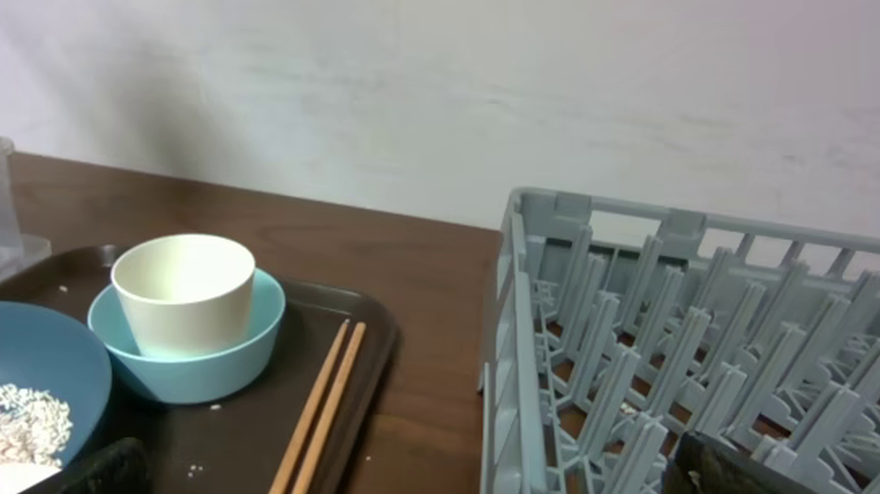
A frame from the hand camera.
Seen from the camera, the white cup lies at a depth of 13.1 inches.
For the white cup, the width is 2.7 inches.
